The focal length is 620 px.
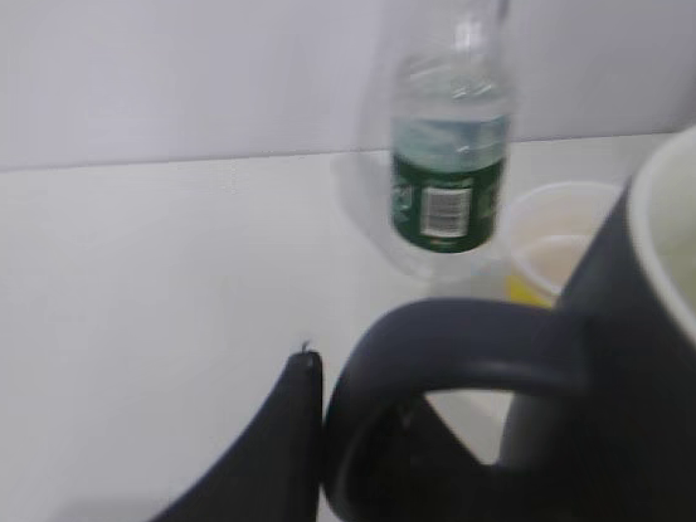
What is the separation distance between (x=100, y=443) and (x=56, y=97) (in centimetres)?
23.4

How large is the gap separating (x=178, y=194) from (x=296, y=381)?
31.9 cm

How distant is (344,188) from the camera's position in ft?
1.316

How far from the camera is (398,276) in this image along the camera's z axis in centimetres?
34.2

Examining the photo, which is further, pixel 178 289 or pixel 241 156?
pixel 241 156

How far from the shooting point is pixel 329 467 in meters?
0.098

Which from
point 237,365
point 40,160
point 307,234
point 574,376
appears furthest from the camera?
point 40,160

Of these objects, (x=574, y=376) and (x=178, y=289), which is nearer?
(x=574, y=376)

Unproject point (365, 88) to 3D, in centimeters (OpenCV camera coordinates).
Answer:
(1.2, -11.3, 40.1)

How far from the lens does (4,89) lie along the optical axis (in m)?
0.385

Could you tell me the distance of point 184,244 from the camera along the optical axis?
0.363m

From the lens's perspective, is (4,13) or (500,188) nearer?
(500,188)

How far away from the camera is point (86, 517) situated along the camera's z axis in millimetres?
246

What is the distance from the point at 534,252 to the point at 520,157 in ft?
0.601

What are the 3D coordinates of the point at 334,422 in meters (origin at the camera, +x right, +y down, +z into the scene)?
(-0.002, 0.024, 0.095)

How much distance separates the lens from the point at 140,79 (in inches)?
15.20

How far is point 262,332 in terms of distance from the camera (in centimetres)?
31.3

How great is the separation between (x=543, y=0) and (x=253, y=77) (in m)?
0.184

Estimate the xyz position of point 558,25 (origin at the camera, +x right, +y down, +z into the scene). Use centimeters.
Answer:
(13.1, -14.7, 38.7)

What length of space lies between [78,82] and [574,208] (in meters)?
0.304

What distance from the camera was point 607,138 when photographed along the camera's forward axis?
437mm

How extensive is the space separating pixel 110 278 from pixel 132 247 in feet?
0.088

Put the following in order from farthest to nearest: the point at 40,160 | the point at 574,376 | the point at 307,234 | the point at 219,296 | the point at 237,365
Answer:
the point at 40,160, the point at 307,234, the point at 219,296, the point at 237,365, the point at 574,376
